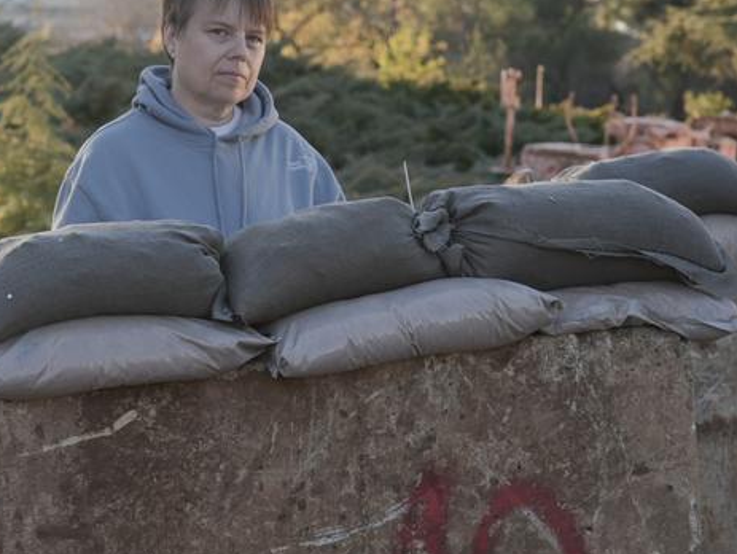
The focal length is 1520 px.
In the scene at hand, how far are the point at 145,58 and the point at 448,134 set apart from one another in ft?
10.5

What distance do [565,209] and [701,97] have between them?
35.0 metres

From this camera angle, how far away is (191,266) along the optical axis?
114 inches

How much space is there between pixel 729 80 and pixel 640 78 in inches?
111

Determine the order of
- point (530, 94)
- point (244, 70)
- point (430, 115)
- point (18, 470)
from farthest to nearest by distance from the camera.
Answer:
1. point (530, 94)
2. point (430, 115)
3. point (244, 70)
4. point (18, 470)

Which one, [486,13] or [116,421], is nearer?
[116,421]

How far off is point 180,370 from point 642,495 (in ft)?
3.60

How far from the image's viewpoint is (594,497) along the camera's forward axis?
10.7 feet

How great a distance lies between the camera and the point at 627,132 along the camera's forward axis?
43.3 ft

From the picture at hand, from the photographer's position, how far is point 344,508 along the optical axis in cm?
305

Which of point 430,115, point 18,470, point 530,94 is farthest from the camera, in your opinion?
point 530,94

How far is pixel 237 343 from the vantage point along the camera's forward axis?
2.88 m

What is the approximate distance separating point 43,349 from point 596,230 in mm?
1229

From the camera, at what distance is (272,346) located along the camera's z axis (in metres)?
2.94

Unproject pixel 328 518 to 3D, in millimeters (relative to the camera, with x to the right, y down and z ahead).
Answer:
(-79, 481, 3033)

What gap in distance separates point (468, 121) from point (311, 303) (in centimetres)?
1374

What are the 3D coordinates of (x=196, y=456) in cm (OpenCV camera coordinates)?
(-33, 34, 291)

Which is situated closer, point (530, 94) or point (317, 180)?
point (317, 180)

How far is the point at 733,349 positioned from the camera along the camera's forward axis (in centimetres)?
412

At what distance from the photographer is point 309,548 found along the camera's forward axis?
302 cm

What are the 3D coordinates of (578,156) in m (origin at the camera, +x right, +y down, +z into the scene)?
(1.71, -0.98, 12.40)

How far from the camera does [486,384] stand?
3138mm

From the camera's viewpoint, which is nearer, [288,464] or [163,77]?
[288,464]
